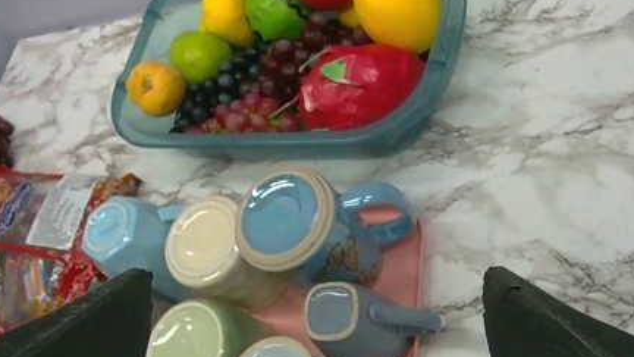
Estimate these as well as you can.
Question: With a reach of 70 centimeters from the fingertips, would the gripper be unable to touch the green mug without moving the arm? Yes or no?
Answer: no

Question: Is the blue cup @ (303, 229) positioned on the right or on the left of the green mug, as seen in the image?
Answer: right

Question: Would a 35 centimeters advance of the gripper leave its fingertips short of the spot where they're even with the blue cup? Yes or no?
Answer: no

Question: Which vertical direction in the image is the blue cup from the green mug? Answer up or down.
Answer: up

